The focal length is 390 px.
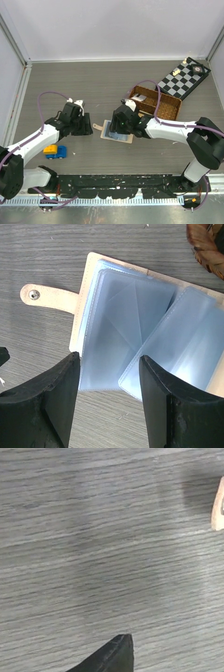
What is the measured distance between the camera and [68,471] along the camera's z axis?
17.0cm

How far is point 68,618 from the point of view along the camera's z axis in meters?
0.184

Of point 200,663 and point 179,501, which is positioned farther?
point 200,663

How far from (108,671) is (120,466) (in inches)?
3.74

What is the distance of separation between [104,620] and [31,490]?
0.065m

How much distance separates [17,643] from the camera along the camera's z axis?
18.4cm

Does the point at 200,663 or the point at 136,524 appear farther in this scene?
the point at 200,663

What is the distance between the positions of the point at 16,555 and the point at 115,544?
0.041 metres

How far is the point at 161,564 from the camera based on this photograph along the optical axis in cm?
18.3

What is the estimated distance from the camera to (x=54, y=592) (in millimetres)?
181

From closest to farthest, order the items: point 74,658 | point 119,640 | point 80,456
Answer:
point 119,640, point 80,456, point 74,658

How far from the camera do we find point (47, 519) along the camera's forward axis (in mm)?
173

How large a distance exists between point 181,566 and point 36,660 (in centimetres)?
8.0

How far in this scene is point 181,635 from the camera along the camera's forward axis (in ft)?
0.634

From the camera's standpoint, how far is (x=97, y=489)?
0.567 feet

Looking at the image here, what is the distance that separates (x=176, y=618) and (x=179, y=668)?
2.9cm

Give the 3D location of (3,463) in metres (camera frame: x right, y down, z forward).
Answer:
(-0.041, -0.037, 0.167)

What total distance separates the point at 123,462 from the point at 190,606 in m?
0.074

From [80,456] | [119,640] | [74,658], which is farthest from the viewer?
[74,658]

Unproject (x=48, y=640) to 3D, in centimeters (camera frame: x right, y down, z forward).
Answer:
(-2.8, 3.8, 18.5)

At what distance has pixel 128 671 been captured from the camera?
140 mm

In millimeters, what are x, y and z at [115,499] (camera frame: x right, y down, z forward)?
(2, -26, 174)

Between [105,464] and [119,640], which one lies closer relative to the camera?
[119,640]
